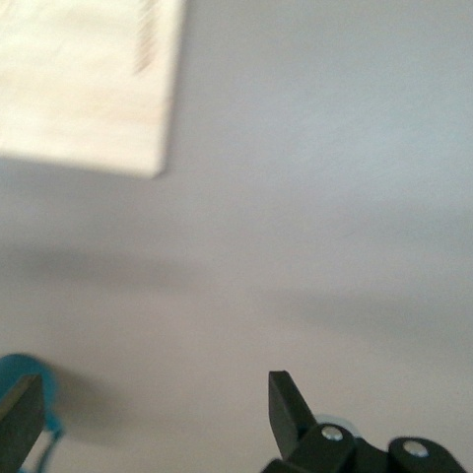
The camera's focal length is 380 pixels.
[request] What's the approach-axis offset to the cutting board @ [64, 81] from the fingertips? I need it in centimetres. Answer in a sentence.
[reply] For the fingertips to be even with the cutting board @ [64, 81], the arm must advance 18.1 centimetres.
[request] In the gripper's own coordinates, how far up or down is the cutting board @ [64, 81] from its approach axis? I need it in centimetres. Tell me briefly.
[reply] Shift 17.4 centimetres up.
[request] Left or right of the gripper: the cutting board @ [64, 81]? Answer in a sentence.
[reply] Relative to my fingers, the cutting board @ [64, 81] is on my left.
